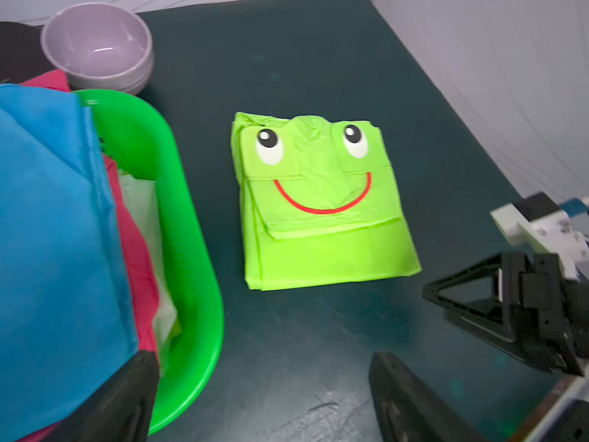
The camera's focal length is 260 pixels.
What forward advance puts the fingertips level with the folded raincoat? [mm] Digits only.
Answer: 237
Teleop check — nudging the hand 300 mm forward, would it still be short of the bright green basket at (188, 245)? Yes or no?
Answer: no
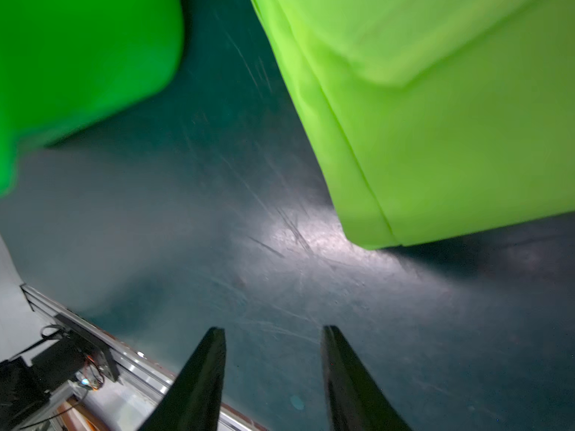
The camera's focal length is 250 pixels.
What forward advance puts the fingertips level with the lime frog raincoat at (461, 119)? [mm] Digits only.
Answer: 17
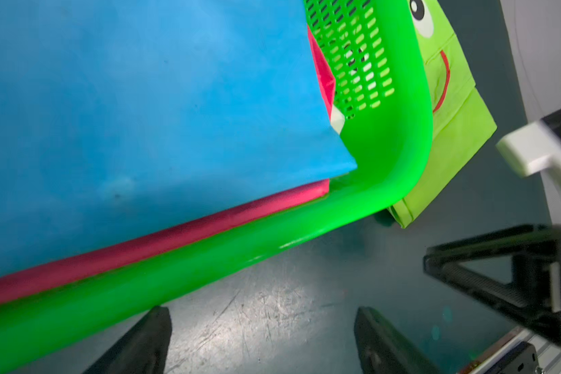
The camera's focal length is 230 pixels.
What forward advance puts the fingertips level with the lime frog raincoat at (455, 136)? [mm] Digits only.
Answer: 240
